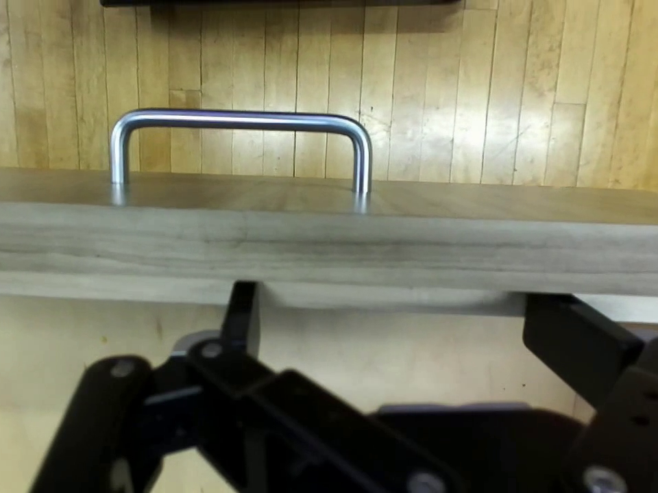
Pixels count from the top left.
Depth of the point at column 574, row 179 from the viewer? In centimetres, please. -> 95.3
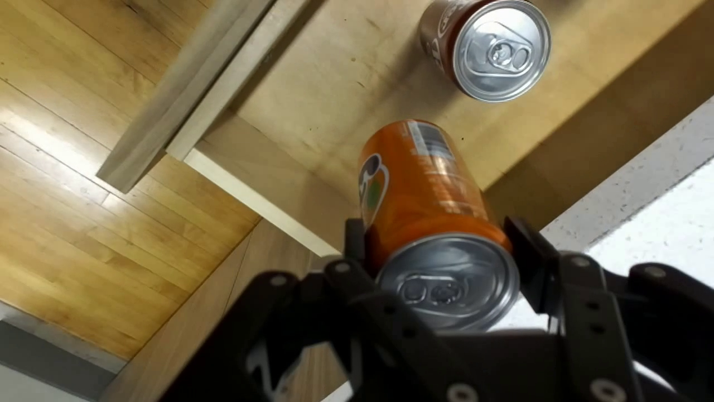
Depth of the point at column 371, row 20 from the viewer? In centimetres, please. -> 30.8
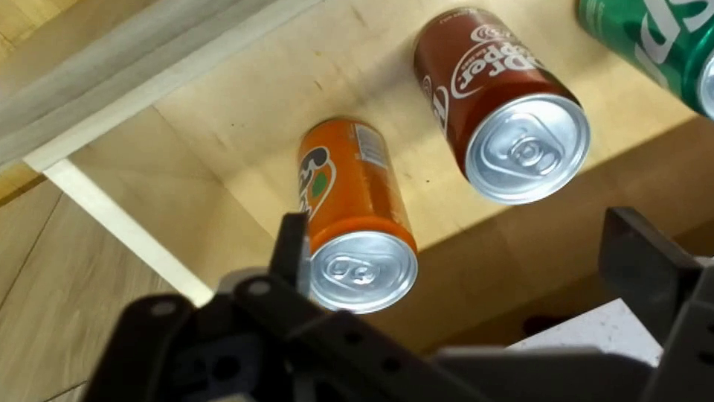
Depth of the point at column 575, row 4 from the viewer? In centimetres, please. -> 29.9
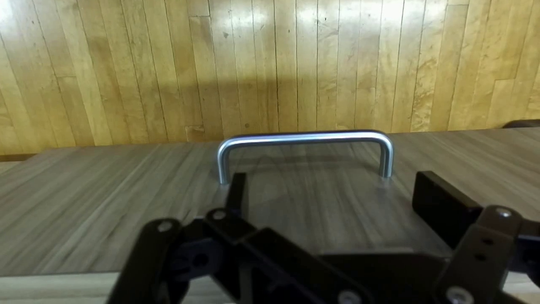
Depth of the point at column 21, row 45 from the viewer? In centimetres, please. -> 85.5
